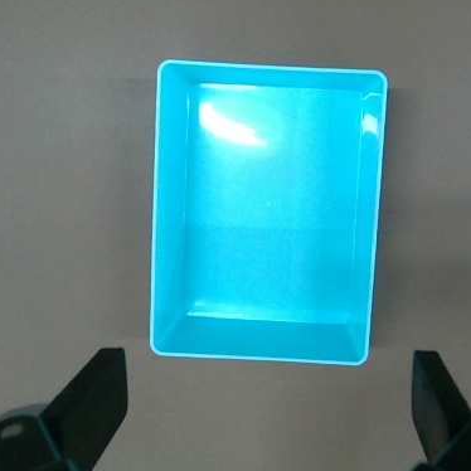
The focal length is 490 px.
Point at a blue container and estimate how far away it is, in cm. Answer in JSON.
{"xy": [267, 218], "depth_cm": 62.5}
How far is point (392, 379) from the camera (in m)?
0.645
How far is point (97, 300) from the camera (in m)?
0.633
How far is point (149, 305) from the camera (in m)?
0.634
